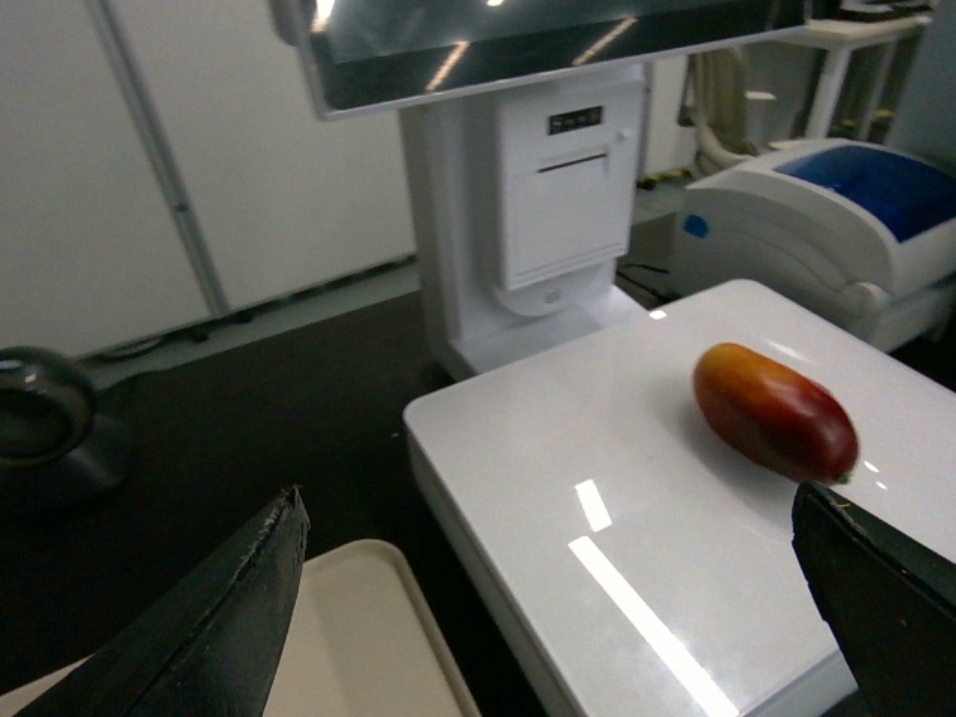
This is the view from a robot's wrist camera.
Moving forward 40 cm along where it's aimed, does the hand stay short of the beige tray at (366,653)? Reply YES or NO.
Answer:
NO
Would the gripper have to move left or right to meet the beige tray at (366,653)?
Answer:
left
